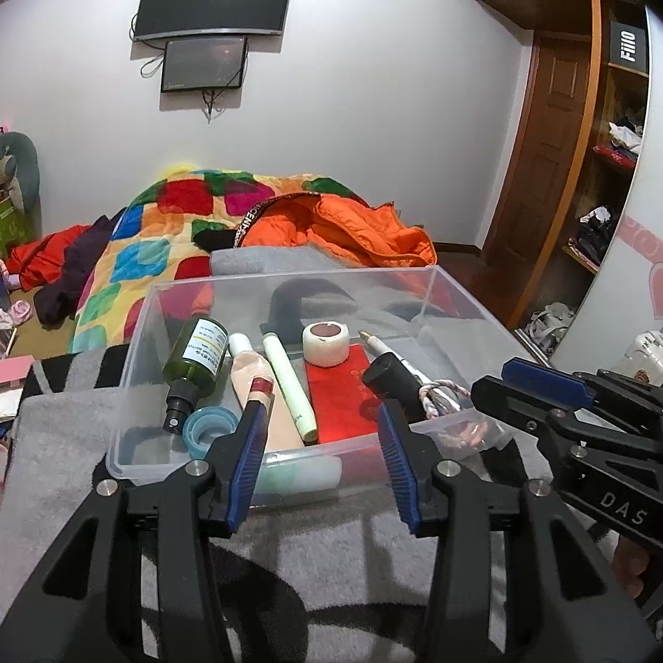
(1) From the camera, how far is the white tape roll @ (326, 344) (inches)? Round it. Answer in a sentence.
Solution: The white tape roll @ (326, 344) has a depth from the camera of 10 in.
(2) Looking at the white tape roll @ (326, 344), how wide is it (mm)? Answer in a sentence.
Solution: The breadth of the white tape roll @ (326, 344) is about 39 mm.
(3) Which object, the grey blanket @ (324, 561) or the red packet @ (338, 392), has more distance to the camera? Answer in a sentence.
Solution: Comparing how far the grey blanket @ (324, 561) and the red packet @ (338, 392) are from the camera, the farther is the red packet.
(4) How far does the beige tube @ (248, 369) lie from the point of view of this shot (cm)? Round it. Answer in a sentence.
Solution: In camera coordinates, the beige tube @ (248, 369) has a depth of 24 cm.
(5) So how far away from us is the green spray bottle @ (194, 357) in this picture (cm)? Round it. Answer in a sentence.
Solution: From where the picture was taken, the green spray bottle @ (194, 357) is about 20 cm away.
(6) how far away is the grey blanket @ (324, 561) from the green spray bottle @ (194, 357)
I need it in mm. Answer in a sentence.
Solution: The green spray bottle @ (194, 357) and the grey blanket @ (324, 561) are 156 mm apart.
